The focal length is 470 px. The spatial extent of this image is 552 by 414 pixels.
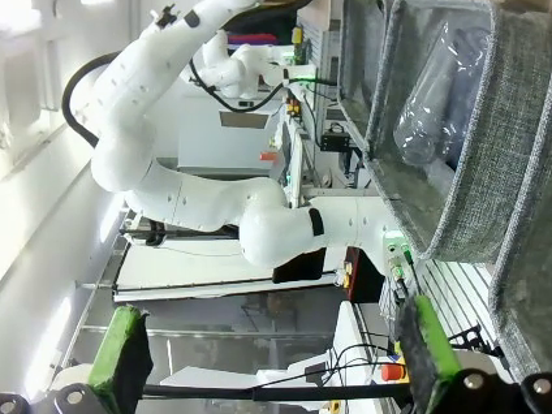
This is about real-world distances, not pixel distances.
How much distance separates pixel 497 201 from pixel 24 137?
3.099m

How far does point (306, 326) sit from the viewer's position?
13.105ft

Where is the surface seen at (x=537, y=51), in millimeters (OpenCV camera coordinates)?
(194, -112, 297)

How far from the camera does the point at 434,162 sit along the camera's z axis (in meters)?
0.591

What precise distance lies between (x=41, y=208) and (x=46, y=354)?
1.049m

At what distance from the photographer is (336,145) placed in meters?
2.414

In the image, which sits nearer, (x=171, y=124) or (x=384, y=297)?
(x=384, y=297)

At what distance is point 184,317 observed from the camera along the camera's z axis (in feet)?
13.288

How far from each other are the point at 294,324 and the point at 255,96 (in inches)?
91.48

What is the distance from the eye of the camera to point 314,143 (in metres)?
2.574

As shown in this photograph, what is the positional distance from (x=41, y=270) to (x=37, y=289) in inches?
5.80

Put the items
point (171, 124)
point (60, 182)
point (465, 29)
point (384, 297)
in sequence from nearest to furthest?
point (465, 29) < point (384, 297) < point (60, 182) < point (171, 124)

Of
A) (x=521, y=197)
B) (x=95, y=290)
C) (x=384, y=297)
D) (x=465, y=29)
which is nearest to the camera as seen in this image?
(x=521, y=197)

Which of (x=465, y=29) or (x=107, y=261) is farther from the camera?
(x=107, y=261)

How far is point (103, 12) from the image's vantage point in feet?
13.209

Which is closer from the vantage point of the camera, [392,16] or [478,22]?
[478,22]

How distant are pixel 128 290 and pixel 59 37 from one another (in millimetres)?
2136

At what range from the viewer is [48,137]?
3132 mm

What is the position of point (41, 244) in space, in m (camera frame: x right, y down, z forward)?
(-1.657, 0.277, 3.041)

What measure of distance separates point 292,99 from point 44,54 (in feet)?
6.073

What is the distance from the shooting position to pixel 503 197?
1.113 feet

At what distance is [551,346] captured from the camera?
0.287 metres

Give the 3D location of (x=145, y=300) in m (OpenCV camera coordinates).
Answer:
(-1.091, 0.787, 3.794)
